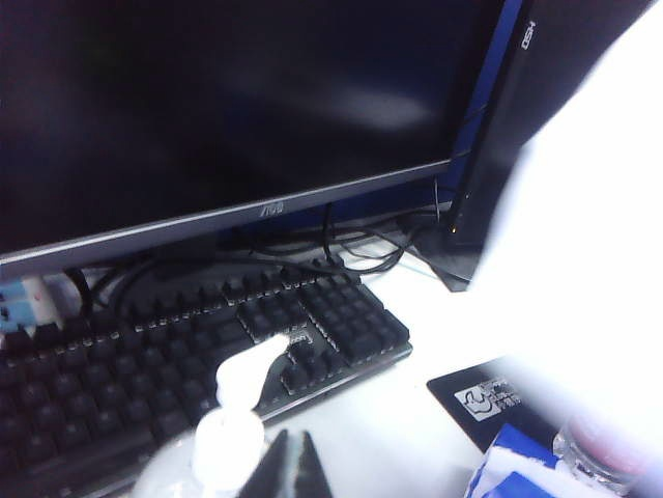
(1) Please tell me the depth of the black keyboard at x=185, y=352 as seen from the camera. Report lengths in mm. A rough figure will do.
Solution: The distance between the lens and the black keyboard at x=185, y=352 is 357 mm.
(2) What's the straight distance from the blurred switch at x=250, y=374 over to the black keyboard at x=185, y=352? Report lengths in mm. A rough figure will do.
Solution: A straight line from the blurred switch at x=250, y=374 to the black keyboard at x=185, y=352 would be 183 mm long.
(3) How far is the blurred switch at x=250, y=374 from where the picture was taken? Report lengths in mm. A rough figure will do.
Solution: By my estimate, the blurred switch at x=250, y=374 is 195 mm from the camera.
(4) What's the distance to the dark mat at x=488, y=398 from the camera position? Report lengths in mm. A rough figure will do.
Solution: The scene depth at the dark mat at x=488, y=398 is 443 mm.
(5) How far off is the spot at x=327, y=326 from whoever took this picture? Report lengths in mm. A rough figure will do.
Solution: The spot at x=327, y=326 appears at a camera distance of 421 mm.
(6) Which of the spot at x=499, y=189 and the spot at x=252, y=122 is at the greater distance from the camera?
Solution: Of the spot at x=499, y=189 and the spot at x=252, y=122, the more remote from the camera is the spot at x=499, y=189.
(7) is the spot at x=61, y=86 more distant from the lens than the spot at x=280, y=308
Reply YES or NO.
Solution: NO
